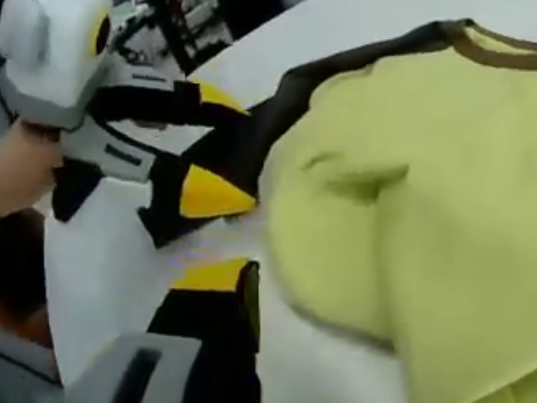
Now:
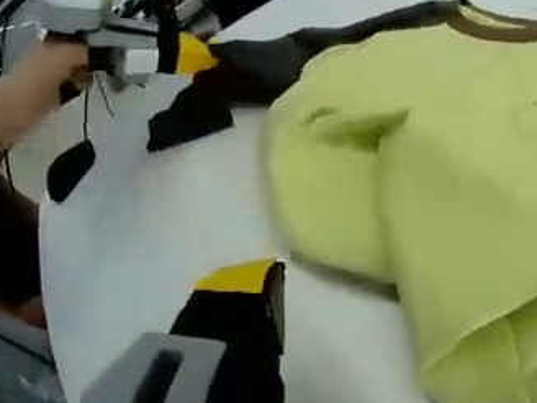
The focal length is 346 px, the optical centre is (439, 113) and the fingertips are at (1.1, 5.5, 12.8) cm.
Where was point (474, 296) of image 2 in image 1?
[478, 364]
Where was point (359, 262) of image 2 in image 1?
[359, 323]
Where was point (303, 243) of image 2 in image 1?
[305, 298]
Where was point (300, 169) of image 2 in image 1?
[302, 218]
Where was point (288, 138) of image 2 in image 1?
[290, 183]
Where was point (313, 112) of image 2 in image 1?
[314, 156]
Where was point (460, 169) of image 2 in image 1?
[468, 220]
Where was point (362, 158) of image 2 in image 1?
[363, 210]
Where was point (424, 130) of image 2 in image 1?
[431, 173]
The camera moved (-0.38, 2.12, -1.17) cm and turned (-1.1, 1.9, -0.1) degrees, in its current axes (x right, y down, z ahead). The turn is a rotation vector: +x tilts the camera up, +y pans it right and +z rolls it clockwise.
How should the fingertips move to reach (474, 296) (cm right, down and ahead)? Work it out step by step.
Same point in image 1: (478, 364)
Lens distortion: too large to triangulate
Depth ~ 10.4 cm
Right of the camera ~ 1.2 cm
Down from the camera ~ 6.1 cm
Offset = (right, down, depth) - fingertips = (1.2, 6.1, 10.4) - (1.1, 5.5, 12.8) = (0.1, 0.6, -2.4) cm
Would closing now pinch that exact spot? yes
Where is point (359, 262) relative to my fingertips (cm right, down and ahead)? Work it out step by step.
Same point in image 1: (359, 323)
Lens distortion: too large to triangulate
Depth ~ 13.4 cm
Right of the camera ~ -3.4 cm
Down from the camera ~ 6.3 cm
Offset = (right, down, depth) - fingertips = (-3.4, 6.3, 13.4) - (1.1, 5.5, 12.8) = (-4.5, 0.8, 0.6) cm
Would closing now pinch that exact spot? maybe
